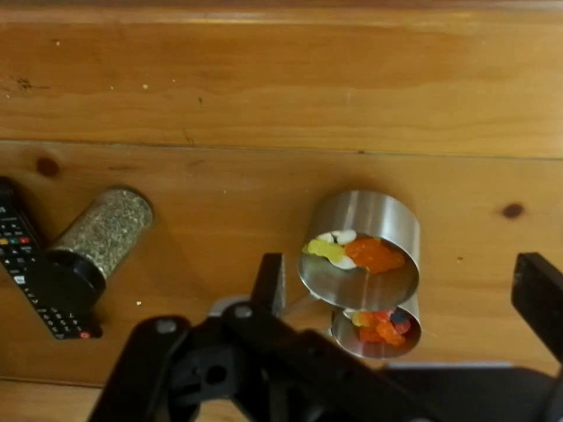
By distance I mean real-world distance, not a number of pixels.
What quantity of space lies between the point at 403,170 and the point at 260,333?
0.849ft

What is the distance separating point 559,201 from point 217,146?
0.914ft

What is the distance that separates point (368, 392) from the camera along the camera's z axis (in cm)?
7.6

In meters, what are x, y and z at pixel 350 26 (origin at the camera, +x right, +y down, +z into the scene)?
(0.046, -0.120, 0.278)

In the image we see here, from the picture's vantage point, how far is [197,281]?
45.4cm

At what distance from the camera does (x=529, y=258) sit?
0.143 meters

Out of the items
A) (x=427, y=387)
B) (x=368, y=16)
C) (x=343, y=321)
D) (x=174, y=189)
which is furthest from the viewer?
(x=343, y=321)

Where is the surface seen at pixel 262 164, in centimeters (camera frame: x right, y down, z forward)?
(-1.5, -3.8, 35.4)

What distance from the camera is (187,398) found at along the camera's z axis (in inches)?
4.49

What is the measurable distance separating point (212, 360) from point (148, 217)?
304 mm

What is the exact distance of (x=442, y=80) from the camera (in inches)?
11.39

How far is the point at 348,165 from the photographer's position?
1.119ft

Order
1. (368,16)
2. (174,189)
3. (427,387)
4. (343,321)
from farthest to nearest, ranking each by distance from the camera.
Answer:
(343,321), (174,189), (368,16), (427,387)

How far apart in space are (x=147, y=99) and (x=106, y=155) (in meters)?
0.069

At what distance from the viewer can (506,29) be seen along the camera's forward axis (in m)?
0.264

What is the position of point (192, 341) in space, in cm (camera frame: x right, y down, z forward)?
(-2.3, 3.4, 11.3)

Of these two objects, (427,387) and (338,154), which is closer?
(427,387)

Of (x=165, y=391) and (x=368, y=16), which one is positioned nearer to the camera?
(x=165, y=391)

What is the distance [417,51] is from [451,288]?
0.232m

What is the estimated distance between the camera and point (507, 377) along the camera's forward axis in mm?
89

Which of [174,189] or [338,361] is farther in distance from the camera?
[174,189]

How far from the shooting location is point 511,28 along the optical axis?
26.4cm

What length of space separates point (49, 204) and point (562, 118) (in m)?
0.434
